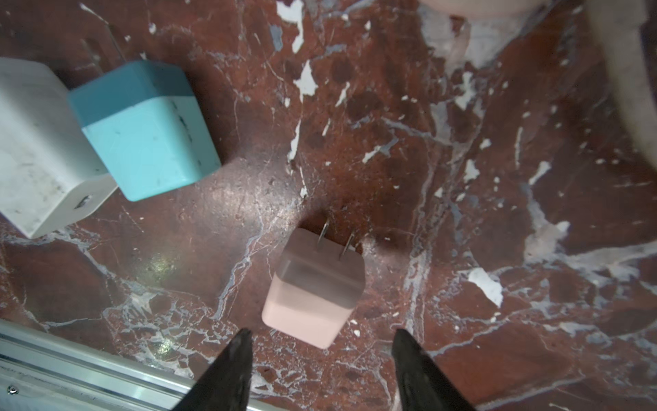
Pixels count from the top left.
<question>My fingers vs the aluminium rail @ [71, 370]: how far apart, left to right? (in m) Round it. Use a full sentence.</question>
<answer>Compared with the fingertips, the aluminium rail @ [71, 370] sits off to the side by 0.22 meters left.</answer>
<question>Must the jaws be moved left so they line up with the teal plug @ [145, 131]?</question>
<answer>Yep</answer>
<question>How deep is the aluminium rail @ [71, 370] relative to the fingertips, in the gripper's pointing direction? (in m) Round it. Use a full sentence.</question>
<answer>Depth-wise, along the approach, the aluminium rail @ [71, 370] lies in front of the fingers by 0.06 meters.</answer>
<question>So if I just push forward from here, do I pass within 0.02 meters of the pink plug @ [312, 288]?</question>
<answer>Yep</answer>
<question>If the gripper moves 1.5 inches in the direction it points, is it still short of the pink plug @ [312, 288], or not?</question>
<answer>Nope</answer>
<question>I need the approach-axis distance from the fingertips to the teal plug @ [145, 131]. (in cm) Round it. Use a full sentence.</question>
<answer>The along-axis distance from the fingertips to the teal plug @ [145, 131] works out to 3 centimeters.</answer>
